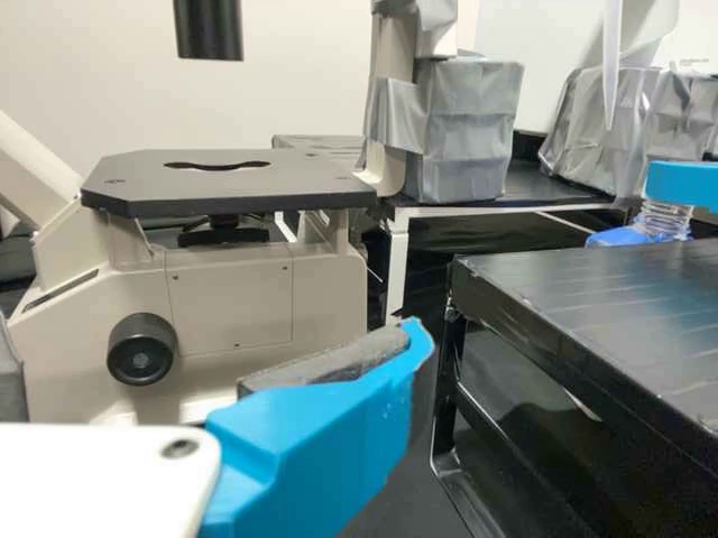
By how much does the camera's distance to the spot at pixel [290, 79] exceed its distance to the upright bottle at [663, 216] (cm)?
59.8 cm
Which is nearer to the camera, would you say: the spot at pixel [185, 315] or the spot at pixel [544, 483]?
The spot at pixel [544, 483]
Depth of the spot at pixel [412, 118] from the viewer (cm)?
38.4 cm
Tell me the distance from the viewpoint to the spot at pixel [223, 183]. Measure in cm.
34.3 cm
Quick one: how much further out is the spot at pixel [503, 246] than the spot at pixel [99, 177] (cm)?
46.8 cm
